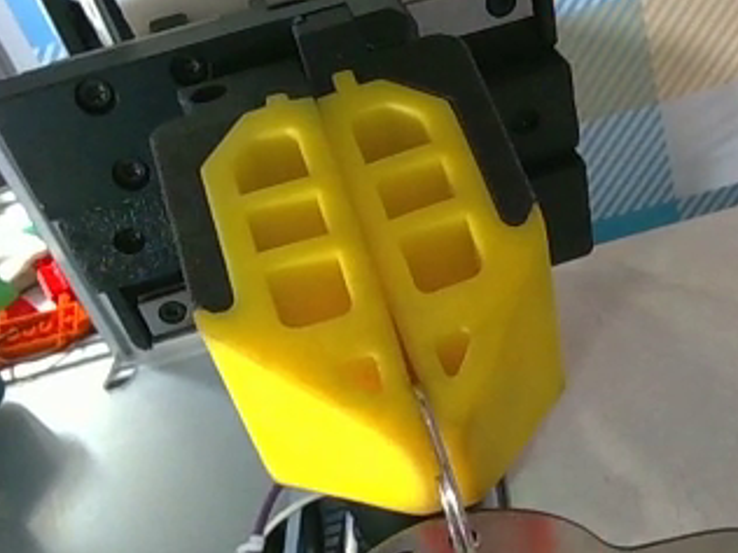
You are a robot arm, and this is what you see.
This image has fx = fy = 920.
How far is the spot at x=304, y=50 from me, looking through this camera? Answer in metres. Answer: approx. 0.150 metres
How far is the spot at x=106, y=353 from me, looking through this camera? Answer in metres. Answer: approx. 0.820 metres
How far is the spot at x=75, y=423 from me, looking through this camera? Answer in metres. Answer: approx. 0.738 metres
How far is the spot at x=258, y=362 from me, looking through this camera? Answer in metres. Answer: approx. 0.120 metres
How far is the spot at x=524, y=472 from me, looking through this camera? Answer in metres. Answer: approx. 0.518 metres
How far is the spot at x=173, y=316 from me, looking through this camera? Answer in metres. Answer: approx. 0.195 metres
